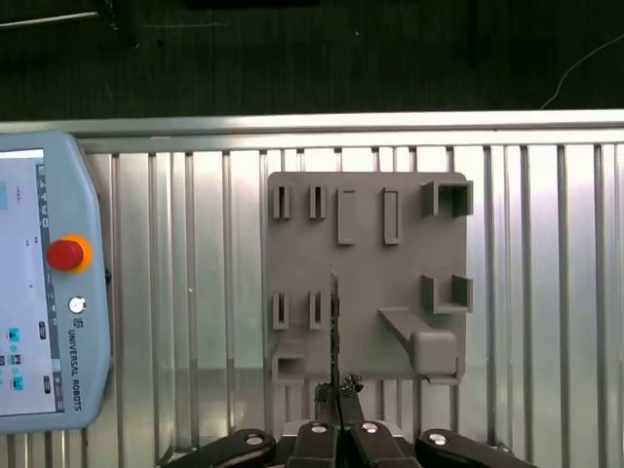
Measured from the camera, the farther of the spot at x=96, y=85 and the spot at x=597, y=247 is the spot at x=96, y=85.
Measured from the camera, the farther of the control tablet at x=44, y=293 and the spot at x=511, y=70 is the spot at x=511, y=70.
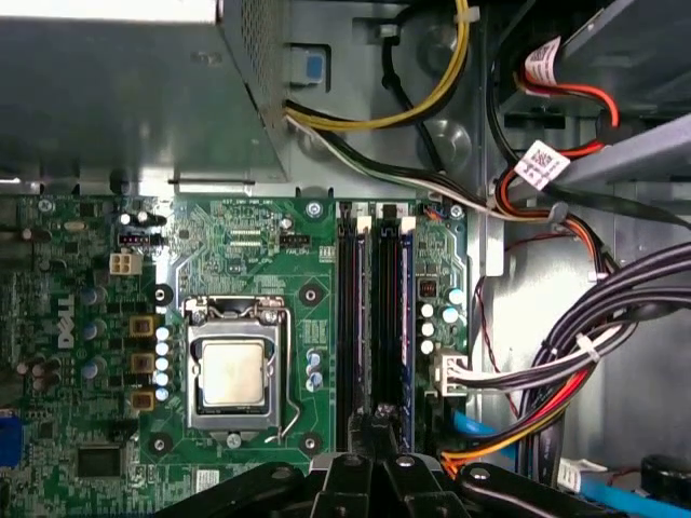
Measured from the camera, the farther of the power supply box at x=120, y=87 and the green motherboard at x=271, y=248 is the green motherboard.
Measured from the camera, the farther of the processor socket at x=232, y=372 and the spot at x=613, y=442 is the spot at x=613, y=442.
